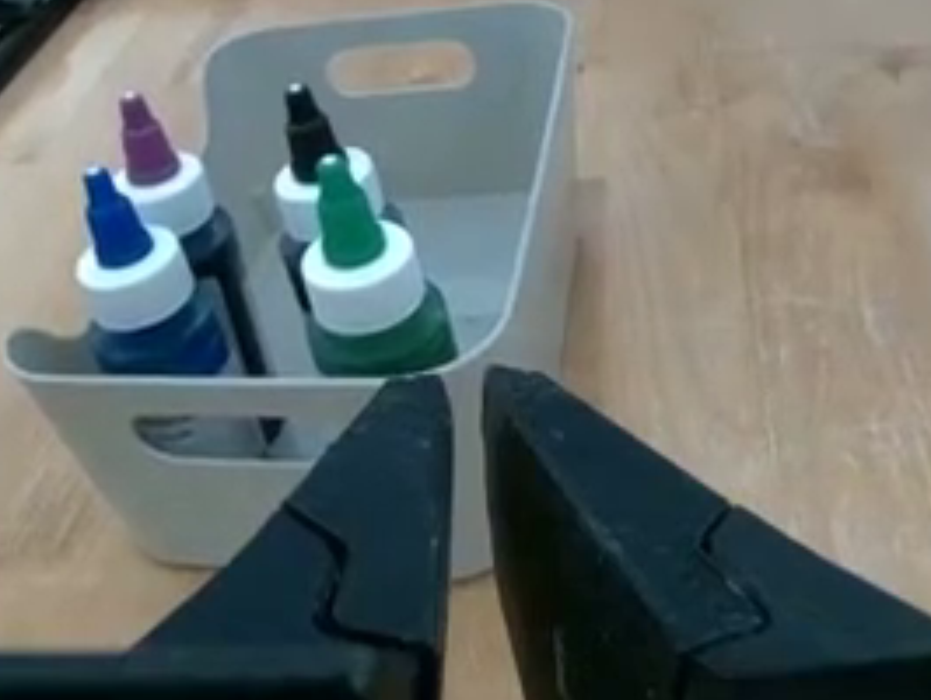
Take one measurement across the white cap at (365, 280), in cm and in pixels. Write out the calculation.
Physical size ~ 2.6 cm
Endpoints: (311, 296), (418, 265)
Size in pixels = sqrt((418 - 311)**2 + (296 - 265)**2) = 111 px
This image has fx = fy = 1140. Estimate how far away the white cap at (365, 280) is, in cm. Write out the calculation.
Depth = focal length * physical size / size in pixels = 1140 * 2.6 / 111 = 26.7 cm
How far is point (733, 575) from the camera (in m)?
0.066
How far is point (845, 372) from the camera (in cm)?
34.1
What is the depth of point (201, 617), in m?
0.062
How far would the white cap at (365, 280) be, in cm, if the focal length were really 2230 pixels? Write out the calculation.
Depth = focal length * physical size / size in pixels = 2230 * 2.6 / 111 = 52.2 cm
